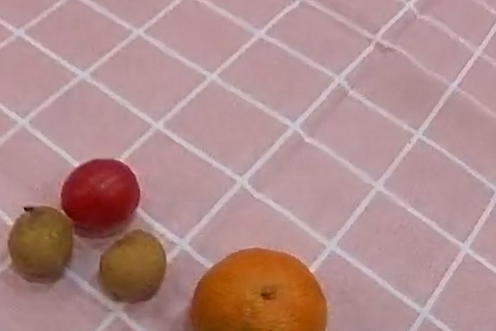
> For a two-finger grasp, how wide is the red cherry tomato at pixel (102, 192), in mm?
about 30 millimetres
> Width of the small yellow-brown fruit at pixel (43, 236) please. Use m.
about 0.024 metres
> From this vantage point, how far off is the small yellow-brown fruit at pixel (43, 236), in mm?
about 244 millimetres
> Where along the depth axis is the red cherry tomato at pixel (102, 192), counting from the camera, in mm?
about 256 millimetres
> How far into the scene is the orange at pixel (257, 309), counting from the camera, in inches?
about 8.6 inches
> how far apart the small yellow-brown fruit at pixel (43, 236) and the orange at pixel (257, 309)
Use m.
about 0.083 metres
